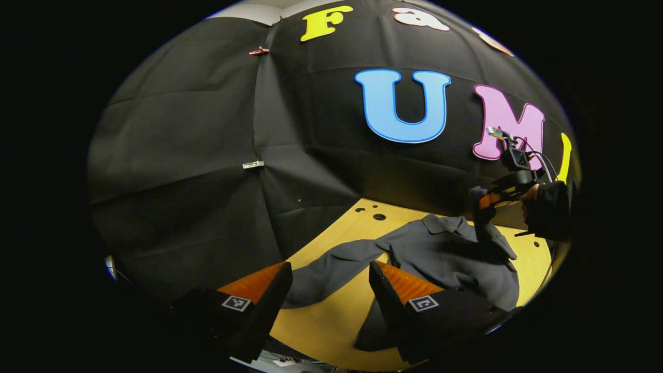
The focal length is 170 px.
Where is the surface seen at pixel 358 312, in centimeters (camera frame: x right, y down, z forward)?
(5.5, 28.2, 24.5)

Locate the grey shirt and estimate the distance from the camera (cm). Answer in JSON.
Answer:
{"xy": [456, 259], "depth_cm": 33.2}

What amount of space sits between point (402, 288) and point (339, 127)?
2.189 ft

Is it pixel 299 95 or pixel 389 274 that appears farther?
pixel 299 95

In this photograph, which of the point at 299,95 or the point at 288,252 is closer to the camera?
the point at 299,95

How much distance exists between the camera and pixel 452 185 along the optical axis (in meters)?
0.51

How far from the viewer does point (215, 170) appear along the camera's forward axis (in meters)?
0.54

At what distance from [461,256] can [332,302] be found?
15.14 inches

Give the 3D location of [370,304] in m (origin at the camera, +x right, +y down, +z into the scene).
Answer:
(0.084, 0.274, 0.265)

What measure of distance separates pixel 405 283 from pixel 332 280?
301 millimetres

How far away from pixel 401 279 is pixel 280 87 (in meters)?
0.87

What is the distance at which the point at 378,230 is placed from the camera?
0.56 metres

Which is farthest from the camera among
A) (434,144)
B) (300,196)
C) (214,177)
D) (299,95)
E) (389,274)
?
(300,196)

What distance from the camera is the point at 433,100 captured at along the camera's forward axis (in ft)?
1.27

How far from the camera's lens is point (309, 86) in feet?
1.95

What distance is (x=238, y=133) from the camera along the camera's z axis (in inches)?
22.71

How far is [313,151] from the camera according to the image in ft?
2.57

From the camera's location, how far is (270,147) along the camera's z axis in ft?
2.29
